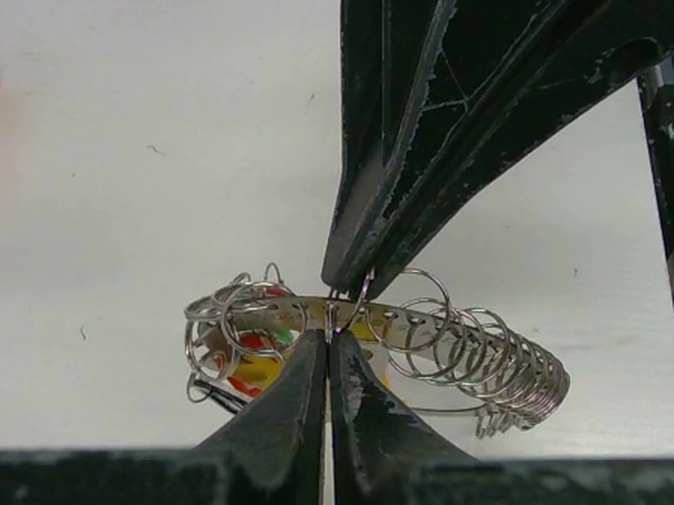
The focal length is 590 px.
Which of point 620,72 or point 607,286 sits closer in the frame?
point 620,72

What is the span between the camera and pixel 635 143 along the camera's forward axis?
1.111ft

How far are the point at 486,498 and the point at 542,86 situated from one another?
0.085m

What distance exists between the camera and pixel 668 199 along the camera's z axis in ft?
1.036

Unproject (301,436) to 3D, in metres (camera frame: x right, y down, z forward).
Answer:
(-0.005, 0.026, 0.081)

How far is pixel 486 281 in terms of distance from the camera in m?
0.304

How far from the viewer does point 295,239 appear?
0.337 meters

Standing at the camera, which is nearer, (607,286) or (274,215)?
(607,286)

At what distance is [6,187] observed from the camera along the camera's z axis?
0.400m

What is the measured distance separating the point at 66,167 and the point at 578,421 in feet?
1.153

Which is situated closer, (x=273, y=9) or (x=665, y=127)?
(x=665, y=127)

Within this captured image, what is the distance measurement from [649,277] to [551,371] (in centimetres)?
14.3

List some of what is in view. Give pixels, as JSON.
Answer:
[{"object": "keyring", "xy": [449, 332]}]

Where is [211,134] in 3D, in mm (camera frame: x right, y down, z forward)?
(-84, -79, 396)

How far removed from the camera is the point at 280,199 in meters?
0.355

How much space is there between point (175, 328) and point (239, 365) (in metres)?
0.164

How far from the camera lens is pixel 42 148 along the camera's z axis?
1.364 ft

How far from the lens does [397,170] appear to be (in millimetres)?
115
